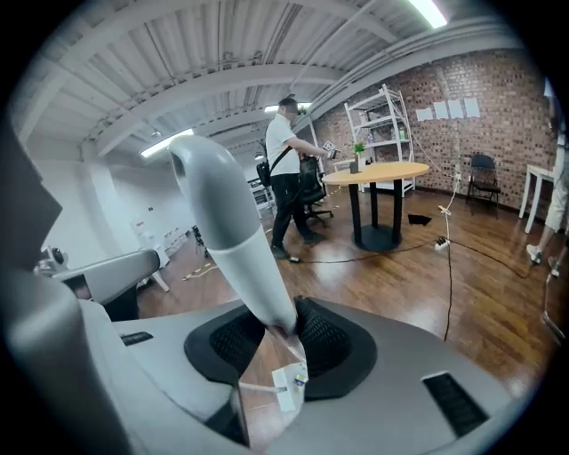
Q1. Guess how far the spot at pixel (346, 290) is from the lens. In metres, please.
A1. 1.07 metres.

Q2. Along the viewing direction, how far away is the spot at pixel (354, 278), in metres?
A2. 1.14 metres.

Q3. For the spot at pixel (252, 176) and the spot at pixel (383, 120), which is farther from the camera?
A3. The spot at pixel (252, 176).

Q4. Can you estimate how far the spot at pixel (368, 162) is from the spot at pixel (346, 290), in metres?
A4. 3.72 metres.

Q5. Camera-to-spot at pixel (331, 209) range, in metres?
A5. 2.82 metres.

Q6. Give me the direct distance from the spot at pixel (383, 120) to the spot at pixel (252, 176). In metres, please.
A6. 5.93 metres.

Q7. At what distance from the camera does the spot at pixel (368, 162) appear, in metres?
A7. 3.19 metres.

Q8. Quick one: depth of the spot at pixel (300, 242), in metres?
A8. 2.01 metres.

